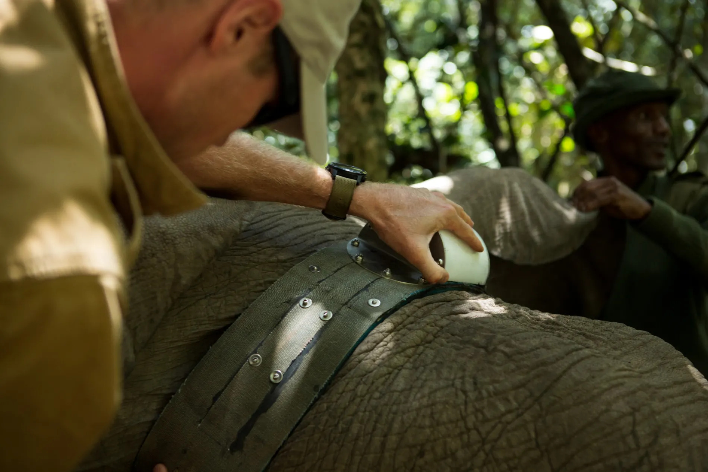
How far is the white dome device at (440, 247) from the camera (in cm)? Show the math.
Edges: (346, 249), (489, 261)
True size ≈ 40.0 cm
Size in the image = √((489 - 346)² + (261 - 249)²) = 144 px
Focal length ≈ 720 px
Distance = focal length · true size / size in the image = 720 · 40.0 / 144 = 200.0 cm
